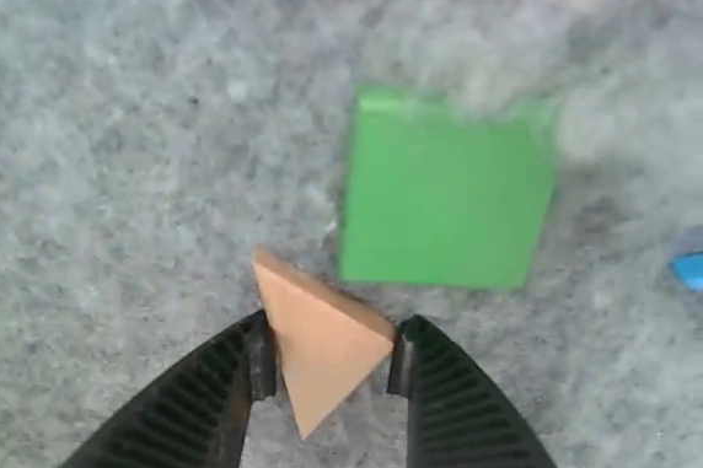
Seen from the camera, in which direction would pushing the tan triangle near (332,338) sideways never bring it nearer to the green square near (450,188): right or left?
left

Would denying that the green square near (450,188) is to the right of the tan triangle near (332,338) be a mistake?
yes

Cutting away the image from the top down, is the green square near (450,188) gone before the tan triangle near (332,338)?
yes

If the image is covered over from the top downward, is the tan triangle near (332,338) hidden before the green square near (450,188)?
no

